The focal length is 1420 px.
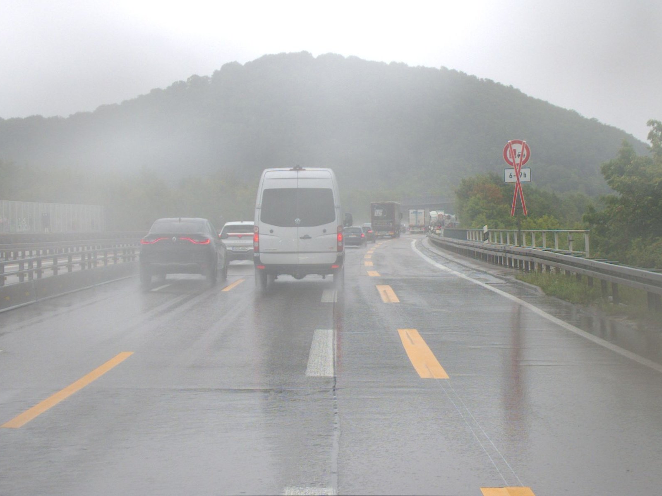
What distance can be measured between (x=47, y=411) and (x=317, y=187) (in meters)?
18.5

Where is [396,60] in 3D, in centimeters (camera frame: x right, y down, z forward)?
(177, -501, 3815)

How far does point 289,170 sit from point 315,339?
141 inches

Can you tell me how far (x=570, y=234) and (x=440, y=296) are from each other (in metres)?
3.85

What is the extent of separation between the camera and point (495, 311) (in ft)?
125

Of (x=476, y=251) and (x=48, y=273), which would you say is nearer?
(x=48, y=273)

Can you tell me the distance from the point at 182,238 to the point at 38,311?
7.12m

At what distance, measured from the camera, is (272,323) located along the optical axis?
97.5 ft

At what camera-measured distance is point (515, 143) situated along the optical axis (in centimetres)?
3800

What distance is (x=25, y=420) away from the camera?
427 inches

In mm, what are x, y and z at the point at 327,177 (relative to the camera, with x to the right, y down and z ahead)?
(-82, -1482, 29814)

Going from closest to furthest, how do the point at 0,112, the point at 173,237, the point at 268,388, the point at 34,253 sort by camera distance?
the point at 34,253
the point at 268,388
the point at 173,237
the point at 0,112

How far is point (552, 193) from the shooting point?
3794 cm

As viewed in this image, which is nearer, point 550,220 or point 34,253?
point 34,253

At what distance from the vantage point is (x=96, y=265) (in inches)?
1241

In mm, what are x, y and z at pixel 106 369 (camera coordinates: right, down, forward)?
(-2321, 1252, 14665)

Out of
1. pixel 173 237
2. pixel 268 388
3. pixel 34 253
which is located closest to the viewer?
pixel 34 253

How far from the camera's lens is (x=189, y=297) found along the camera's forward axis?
32377 mm

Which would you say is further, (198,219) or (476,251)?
(476,251)

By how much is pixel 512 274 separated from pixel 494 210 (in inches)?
70.3

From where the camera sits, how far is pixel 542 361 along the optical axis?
38.1m

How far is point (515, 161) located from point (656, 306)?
14.1 m

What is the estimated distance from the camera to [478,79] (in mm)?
37991
